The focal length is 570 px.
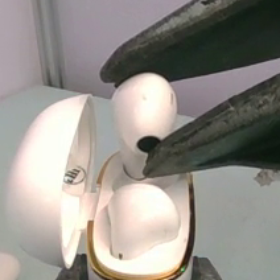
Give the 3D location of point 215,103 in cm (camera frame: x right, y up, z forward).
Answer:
(11.4, 5.3, 85.7)

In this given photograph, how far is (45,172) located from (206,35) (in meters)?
0.047

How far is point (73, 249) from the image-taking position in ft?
0.367

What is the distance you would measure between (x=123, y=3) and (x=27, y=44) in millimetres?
191

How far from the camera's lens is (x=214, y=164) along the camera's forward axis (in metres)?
0.135

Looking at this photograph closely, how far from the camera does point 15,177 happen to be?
109 millimetres

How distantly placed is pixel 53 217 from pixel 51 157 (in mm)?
14

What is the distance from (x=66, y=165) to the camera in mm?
115

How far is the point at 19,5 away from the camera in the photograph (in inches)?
37.55

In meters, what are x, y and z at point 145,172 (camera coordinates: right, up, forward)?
(0.001, -0.007, 0.125)

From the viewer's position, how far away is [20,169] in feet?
0.361

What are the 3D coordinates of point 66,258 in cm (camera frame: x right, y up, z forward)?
(-1.4, -2.3, 10.9)

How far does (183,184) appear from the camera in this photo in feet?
0.420

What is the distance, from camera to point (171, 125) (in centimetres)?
12.5

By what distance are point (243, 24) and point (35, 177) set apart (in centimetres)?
5.8

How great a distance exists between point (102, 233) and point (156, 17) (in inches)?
31.28

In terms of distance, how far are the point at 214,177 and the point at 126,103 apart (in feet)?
1.899

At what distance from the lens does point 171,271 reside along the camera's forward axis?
0.357 feet
